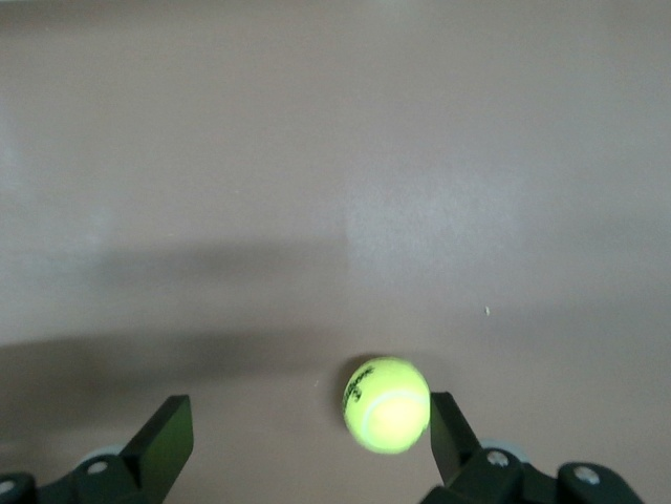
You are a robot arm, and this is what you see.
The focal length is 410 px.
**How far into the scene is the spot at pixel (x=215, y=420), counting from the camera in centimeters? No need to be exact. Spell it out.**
Thirty-four centimetres.

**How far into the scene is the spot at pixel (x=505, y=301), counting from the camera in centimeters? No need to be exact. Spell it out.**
Thirty-five centimetres.

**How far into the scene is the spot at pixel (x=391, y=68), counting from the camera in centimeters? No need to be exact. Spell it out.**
Thirty-four centimetres.

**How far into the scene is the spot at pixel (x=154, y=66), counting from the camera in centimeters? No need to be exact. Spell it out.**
Thirty-three centimetres.

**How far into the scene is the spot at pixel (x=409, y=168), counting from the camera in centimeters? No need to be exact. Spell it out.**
Thirty-four centimetres.

